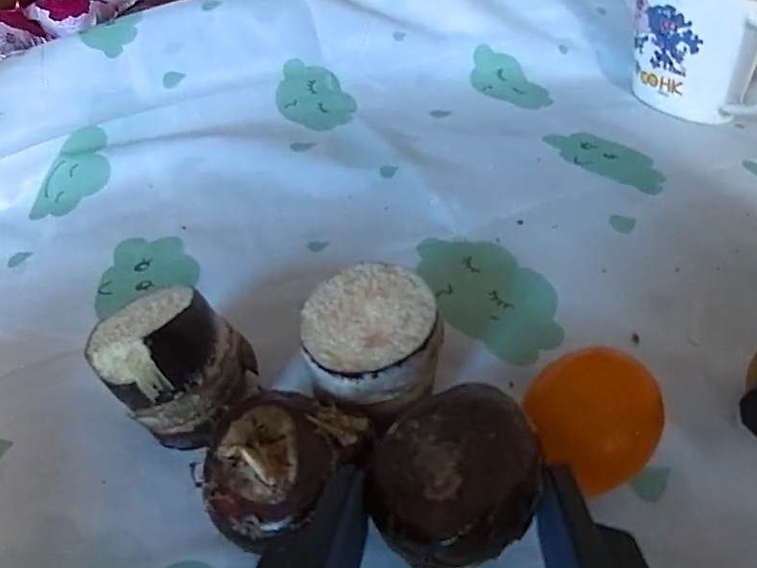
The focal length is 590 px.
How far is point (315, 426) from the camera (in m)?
0.132
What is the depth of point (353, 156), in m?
0.266
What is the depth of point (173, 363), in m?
0.134
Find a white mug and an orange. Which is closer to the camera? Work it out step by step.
White mug: at (704, 31), depth: about 28.5 cm
Orange: at (592, 407), depth: about 13.5 cm
Compare the depths: 13.5 < 28.5
Closer: orange
